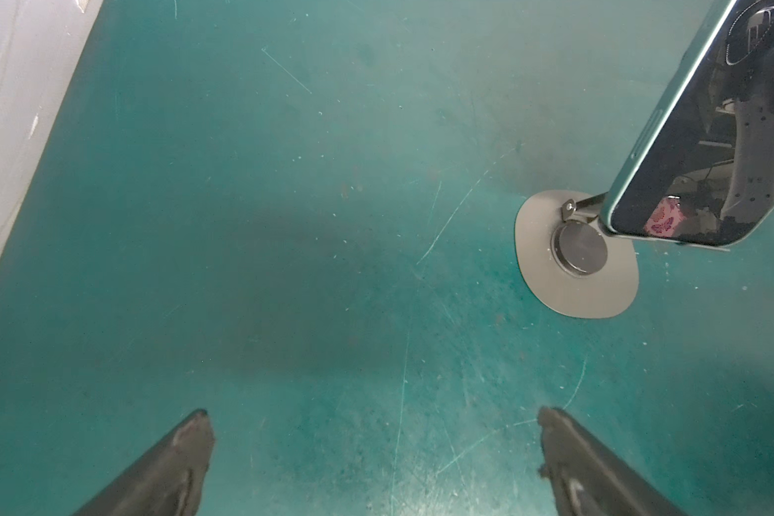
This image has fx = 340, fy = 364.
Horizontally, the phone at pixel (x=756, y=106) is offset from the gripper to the right.
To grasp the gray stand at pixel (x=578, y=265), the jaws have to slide right.
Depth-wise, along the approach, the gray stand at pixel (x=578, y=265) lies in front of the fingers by 12.2 cm.
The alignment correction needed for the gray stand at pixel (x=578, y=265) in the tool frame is 13.1 cm to the right and 2.0 cm down.
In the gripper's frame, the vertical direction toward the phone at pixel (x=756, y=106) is up.
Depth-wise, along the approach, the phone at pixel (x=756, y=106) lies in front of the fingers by 7.2 cm.
